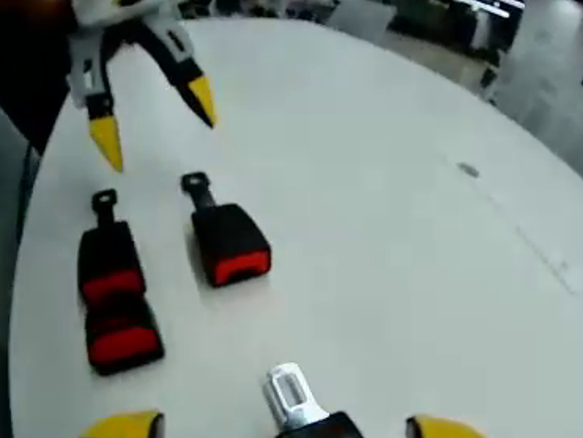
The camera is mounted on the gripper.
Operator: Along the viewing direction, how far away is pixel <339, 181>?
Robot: 38.8 centimetres.
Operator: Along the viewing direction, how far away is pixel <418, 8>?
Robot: 405.2 centimetres.
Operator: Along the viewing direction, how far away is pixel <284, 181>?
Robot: 37.2 centimetres.
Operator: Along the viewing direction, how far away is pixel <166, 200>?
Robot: 32.4 centimetres.
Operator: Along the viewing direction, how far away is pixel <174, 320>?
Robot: 22.2 centimetres.
